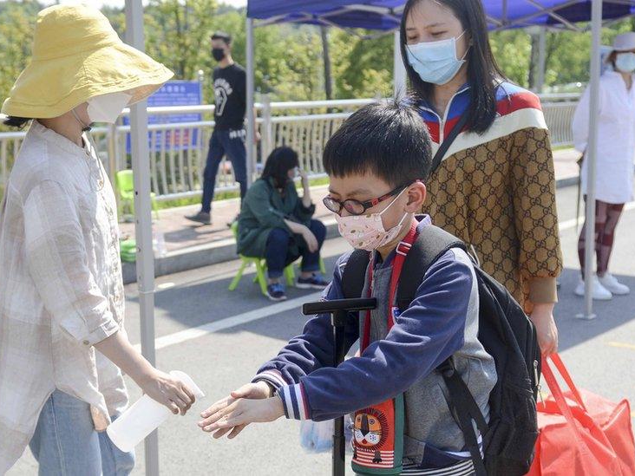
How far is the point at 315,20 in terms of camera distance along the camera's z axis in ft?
29.1

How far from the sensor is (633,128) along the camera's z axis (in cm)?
677

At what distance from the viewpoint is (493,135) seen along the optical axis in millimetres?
2618

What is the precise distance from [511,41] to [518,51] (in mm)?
5731

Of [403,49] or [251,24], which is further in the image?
[251,24]

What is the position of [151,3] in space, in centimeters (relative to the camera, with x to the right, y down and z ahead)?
(-505, -715, 2566)

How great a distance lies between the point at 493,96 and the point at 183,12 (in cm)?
2494

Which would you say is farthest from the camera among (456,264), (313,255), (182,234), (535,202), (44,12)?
(182,234)

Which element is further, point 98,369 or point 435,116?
point 435,116

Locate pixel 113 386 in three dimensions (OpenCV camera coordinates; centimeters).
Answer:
(-57, 41, 235)

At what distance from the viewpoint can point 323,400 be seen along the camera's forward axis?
63.6 inches

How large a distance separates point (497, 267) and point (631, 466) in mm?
719

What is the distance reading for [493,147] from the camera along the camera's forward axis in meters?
2.63

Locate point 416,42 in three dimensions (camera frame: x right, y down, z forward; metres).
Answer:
(0.32, -0.63, 2.71)

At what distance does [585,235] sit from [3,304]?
5.02 m

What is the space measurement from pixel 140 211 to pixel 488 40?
1258mm

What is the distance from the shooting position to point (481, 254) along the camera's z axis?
272 cm

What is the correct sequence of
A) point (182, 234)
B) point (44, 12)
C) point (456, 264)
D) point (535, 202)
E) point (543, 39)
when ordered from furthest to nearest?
point (543, 39)
point (182, 234)
point (535, 202)
point (44, 12)
point (456, 264)

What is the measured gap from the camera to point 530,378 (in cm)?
189

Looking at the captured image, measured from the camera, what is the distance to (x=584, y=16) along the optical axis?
33.0 ft

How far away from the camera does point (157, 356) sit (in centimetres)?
537

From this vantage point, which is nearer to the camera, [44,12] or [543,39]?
[44,12]

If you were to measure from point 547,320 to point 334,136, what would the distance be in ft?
3.84
